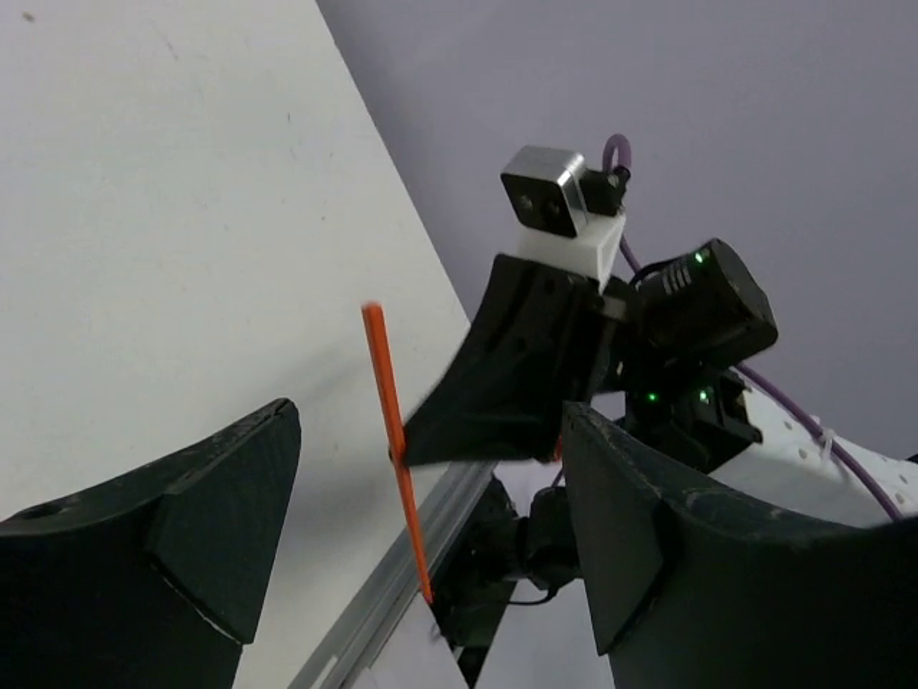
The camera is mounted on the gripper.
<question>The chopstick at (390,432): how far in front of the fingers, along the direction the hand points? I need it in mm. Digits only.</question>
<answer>53</answer>
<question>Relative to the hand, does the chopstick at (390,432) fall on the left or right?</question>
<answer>left</answer>
